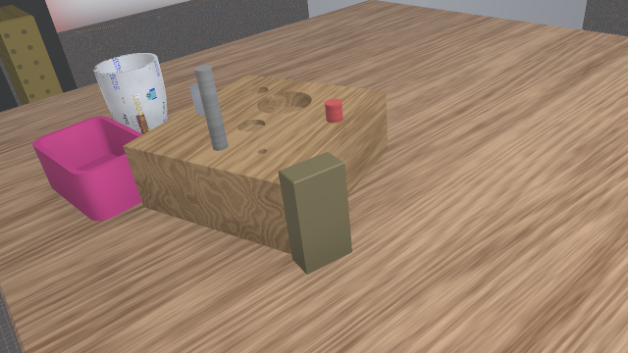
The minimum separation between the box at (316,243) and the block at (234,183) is 0.2 inches.
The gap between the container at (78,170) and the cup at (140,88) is 1.0 inches.
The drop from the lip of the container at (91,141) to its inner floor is 1.7 inches.
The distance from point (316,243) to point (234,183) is 3.1 inches.
